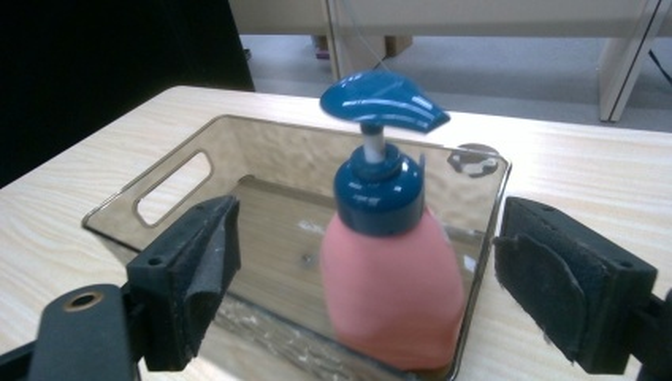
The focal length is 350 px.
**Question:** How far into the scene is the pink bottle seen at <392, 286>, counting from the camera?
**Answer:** 14.3 cm

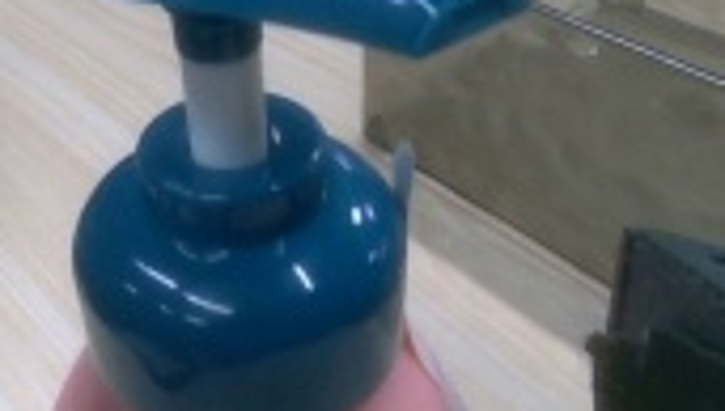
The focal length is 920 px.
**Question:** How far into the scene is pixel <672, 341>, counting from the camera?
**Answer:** 9.3 cm

